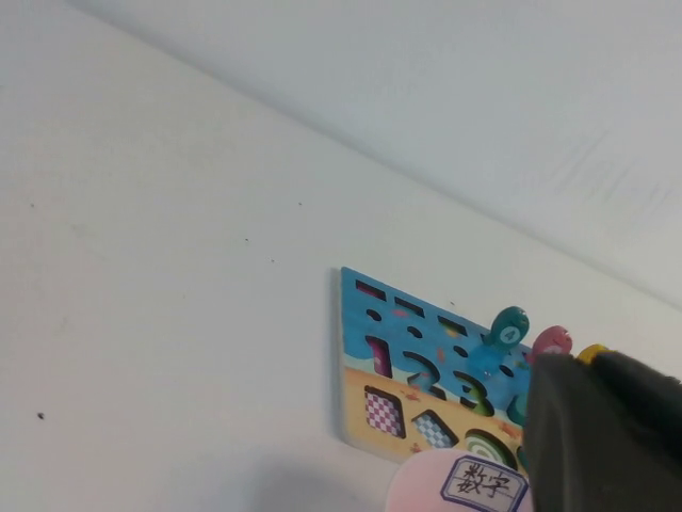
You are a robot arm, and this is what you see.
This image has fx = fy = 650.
Prompt: Tell me how much more distant the surface at x=428, y=226 is than the board located at x=393, y=363.
(A) 0.119 m (B) 0.177 m (C) 0.262 m
Response: C

Prompt: Measure how far the board located at x=393, y=363 and the surface at x=171, y=341 are from each other.
(A) 0.143 m (B) 0.268 m (C) 0.503 m (D) 0.076 m
Response: A

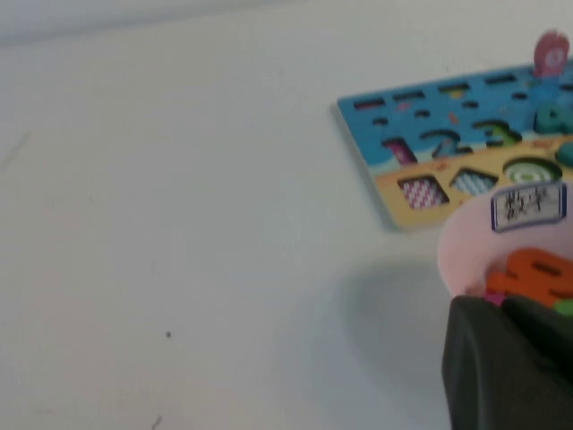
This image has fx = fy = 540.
Prompt: Tell me how much more distant the surface at x=226, y=212 is than the surface at x=333, y=356.
(A) 0.045 m (B) 0.030 m (C) 0.067 m (D) 0.101 m
Response: D

Prompt: Measure how far the pink bowl located at x=452, y=260 and the surface at x=90, y=210 are from each other.
(A) 0.156 m (B) 0.251 m
Response: B

